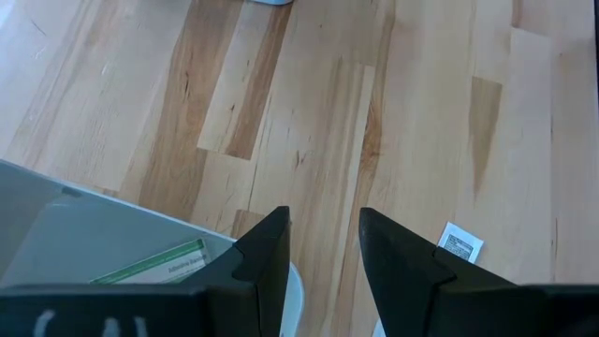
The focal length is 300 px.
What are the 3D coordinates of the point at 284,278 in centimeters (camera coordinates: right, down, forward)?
(-0.5, 3.2, 8.9)

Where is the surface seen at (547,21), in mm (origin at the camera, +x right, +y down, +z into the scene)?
(256, -156, 313)

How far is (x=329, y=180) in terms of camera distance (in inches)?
9.69

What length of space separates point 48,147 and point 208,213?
131 millimetres

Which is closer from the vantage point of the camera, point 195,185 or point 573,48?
point 195,185

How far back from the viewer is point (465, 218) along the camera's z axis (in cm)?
25.2

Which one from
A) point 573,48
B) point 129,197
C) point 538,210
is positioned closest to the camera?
point 129,197

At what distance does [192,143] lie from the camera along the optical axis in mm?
240

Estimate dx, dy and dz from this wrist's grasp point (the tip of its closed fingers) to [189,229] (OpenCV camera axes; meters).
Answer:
(-0.092, 0.024, 0.112)

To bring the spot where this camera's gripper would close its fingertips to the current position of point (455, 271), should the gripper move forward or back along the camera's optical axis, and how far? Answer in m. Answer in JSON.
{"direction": "back", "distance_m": 0.047}

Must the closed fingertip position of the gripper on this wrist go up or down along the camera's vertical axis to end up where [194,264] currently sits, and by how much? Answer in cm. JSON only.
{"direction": "down", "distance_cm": 4.7}

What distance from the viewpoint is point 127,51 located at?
252mm

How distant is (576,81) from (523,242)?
17.8 cm

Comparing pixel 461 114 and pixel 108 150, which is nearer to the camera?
pixel 108 150

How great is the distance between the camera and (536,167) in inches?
10.68

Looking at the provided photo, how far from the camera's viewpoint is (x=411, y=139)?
263 mm

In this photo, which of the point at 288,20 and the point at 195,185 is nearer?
the point at 195,185

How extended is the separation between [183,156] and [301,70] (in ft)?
0.406

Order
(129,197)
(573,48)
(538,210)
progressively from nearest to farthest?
1. (129,197)
2. (538,210)
3. (573,48)

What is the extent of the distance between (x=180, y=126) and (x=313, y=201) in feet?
0.400

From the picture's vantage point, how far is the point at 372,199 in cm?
24.6

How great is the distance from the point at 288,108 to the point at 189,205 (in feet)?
0.367

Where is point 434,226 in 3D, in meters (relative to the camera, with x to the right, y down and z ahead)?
(0.109, 0.045, 0.247)

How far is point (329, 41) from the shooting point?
27.7cm

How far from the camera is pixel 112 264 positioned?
0.211m

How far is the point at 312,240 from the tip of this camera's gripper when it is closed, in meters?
0.128

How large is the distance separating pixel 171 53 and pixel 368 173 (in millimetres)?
194
